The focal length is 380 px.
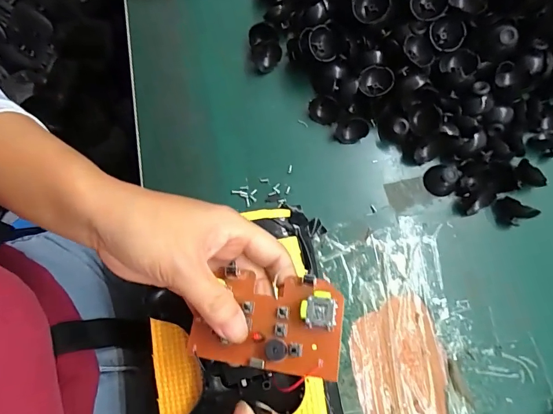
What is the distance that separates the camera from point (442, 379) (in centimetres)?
30.1

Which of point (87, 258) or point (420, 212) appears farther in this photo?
point (87, 258)

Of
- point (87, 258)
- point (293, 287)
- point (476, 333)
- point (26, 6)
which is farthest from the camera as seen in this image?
point (26, 6)

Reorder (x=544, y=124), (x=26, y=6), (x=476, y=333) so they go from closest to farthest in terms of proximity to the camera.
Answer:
(x=476, y=333), (x=544, y=124), (x=26, y=6)

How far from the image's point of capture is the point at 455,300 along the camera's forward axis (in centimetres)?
31.3

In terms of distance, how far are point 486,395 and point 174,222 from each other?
27.1 cm

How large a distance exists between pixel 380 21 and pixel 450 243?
0.629 feet

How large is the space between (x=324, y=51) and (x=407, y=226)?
162mm

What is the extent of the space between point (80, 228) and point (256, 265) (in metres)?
0.11

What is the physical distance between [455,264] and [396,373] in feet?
0.33

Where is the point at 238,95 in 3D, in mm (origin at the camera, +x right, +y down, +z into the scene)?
(-35, -104, 354)

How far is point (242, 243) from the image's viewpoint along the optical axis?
0.23m

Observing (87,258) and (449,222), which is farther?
(87,258)

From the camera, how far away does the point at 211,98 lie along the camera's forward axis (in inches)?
14.10

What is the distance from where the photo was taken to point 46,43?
769 mm

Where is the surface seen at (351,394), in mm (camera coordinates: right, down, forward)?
(57, 143, 294)

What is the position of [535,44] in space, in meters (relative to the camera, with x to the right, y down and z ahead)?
(0.202, -0.128, 0.308)

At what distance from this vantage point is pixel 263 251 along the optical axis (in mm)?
238

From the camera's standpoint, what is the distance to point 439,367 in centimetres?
30.3

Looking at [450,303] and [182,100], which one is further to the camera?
[182,100]

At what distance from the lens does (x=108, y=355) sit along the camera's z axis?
36.3cm

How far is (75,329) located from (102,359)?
38 millimetres

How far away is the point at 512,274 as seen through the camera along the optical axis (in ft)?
1.05
